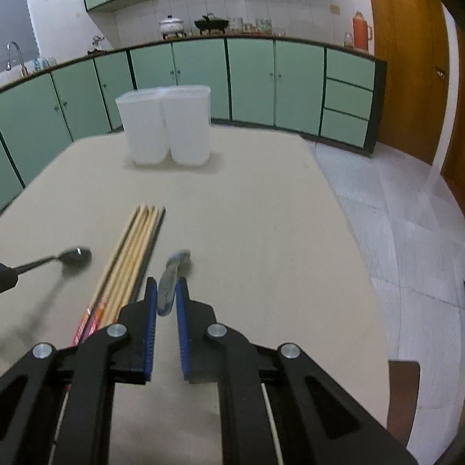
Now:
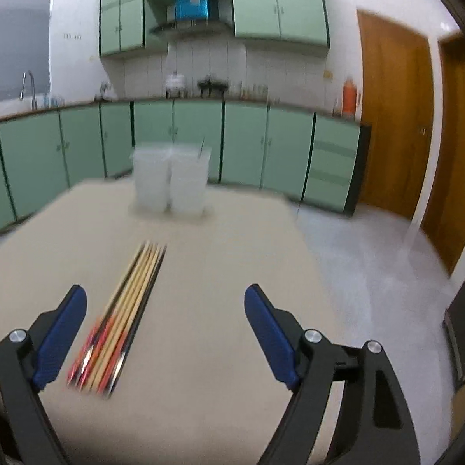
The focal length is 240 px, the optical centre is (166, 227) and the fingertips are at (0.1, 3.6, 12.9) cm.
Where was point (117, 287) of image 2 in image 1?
[111, 258]
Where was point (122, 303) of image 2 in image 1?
[117, 276]
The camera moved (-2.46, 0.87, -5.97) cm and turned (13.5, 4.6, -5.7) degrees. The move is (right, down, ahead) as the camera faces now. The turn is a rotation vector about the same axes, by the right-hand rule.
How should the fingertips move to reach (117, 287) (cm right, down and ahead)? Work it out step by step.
In image 1: (111, 258)
Lens distortion: small
Corrected for the turn = (111, 258) rotated by (-13.5, -4.6, 5.7) degrees = (80, 313)
Disparity in x = 80 − 117 = -37 px
Pixels from centre = 80 − 166 = -86 px
Depth = (focal length × move right − pixels from centre × move ahead) / disparity = (240 × (-2.46) − (-86) × (-5.97)) / (-37) = (-590.4 − 513.42) / (-37) = -1103.82 / (-37) = 29.8 cm
Right of the camera ≈ -6.3 cm
Down from the camera ≈ 7.8 cm
Offset = (right, down, depth) − fingertips = (-6.3, 7.8, 29.8) − (0.1, 3.6, 12.9) = (-6.4, 4.2, 16.9) cm
Between the fingers? no
